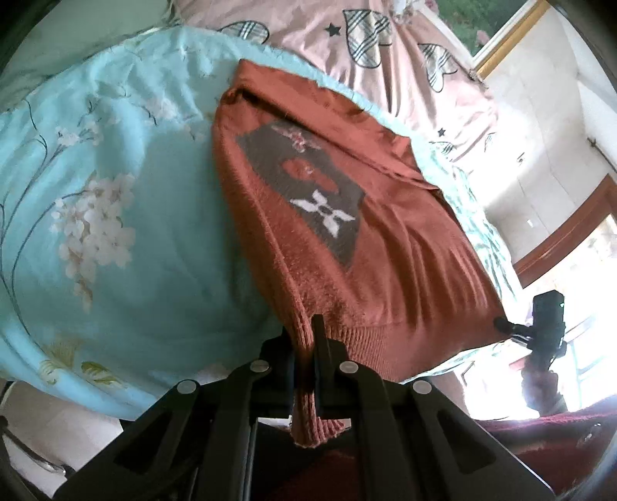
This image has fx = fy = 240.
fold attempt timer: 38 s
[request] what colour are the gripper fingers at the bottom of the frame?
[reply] The gripper fingers are black.
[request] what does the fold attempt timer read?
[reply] The fold attempt timer reads 38 s.
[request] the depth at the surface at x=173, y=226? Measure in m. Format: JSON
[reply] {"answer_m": 0.122}
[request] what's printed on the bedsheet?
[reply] white blossoms on thin branches
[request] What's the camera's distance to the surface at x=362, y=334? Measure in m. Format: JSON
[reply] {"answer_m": 0.147}
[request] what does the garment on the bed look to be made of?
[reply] knitted yarn
